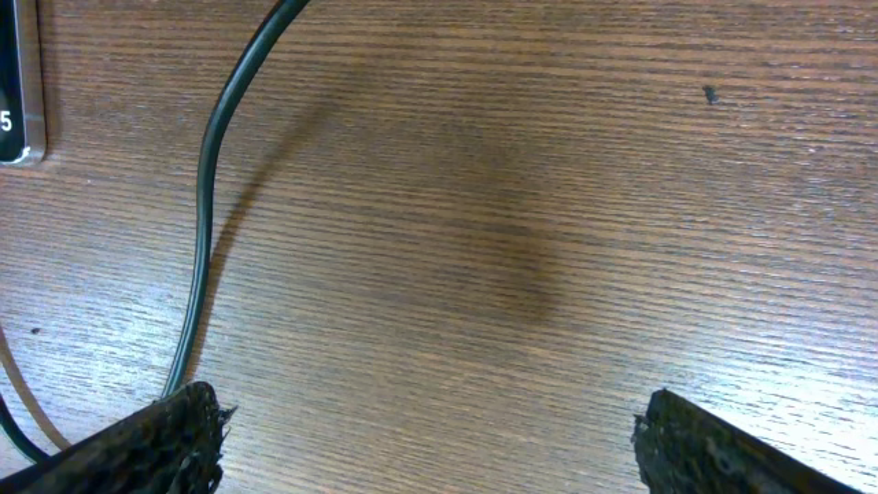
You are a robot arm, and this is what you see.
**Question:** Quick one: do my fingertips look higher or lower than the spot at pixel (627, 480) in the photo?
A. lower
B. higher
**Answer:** B

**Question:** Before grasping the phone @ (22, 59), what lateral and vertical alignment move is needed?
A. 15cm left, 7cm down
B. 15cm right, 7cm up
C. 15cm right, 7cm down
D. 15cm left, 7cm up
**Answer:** D

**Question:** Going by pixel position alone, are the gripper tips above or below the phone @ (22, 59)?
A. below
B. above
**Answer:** A

